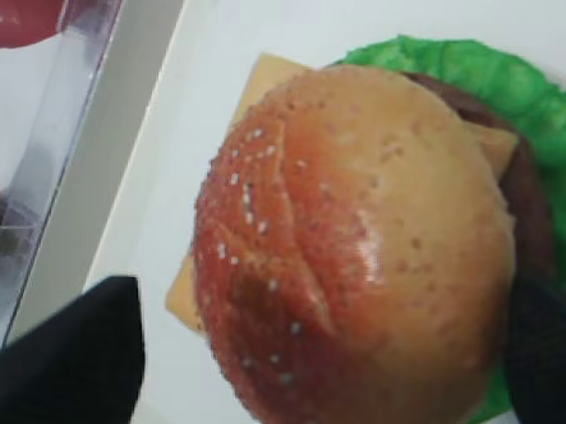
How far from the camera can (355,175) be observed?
0.353ft

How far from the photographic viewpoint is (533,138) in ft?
0.57

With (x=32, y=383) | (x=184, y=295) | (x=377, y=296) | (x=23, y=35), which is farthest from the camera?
(x=23, y=35)

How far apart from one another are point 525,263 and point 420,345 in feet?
0.21

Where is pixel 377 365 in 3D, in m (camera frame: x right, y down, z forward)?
(0.016, 0.026, 0.105)

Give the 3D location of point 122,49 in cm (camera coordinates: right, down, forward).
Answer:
(-6.8, -6.9, 26.8)

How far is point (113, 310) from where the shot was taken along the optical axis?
107 millimetres

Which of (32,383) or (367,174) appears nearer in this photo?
(32,383)

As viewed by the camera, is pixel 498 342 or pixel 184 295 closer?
pixel 498 342

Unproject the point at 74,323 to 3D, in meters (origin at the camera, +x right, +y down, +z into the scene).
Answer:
(-0.032, 0.017, 0.099)

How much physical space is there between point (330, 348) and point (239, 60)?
17.7 cm

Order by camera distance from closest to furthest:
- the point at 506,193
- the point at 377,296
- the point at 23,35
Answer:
the point at 377,296
the point at 506,193
the point at 23,35

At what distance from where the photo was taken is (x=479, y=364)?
0.362 ft

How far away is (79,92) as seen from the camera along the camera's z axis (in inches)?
12.25

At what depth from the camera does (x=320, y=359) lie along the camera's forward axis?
0.11 m

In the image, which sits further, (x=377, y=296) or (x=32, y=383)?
(x=377, y=296)

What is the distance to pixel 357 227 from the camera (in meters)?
0.10

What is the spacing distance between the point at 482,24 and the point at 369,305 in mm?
137

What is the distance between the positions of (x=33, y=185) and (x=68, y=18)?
9.2 cm

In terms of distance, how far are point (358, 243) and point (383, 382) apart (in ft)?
0.08

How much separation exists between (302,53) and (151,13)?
72 mm

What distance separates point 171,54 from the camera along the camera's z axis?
279 mm

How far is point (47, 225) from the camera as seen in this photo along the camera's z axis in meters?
0.28
